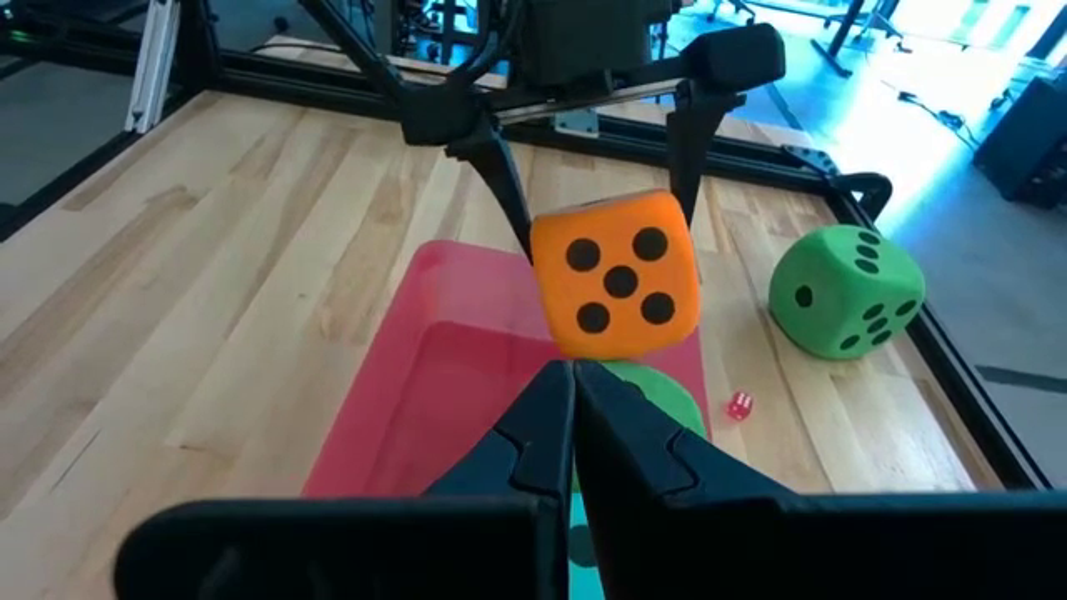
How much is the width of the bright green die at 846,280? Use a full sentence.
The bright green die at 846,280 measures 10.2cm across.
Across, is the orange die at 612,244 bigger than 4.4cm? Answer yes or no.
Yes
Work out how far the pink tray at 460,349 is from the bright green die at 846,280. Use a full sentence.
The pink tray at 460,349 and the bright green die at 846,280 are 28.3cm apart.
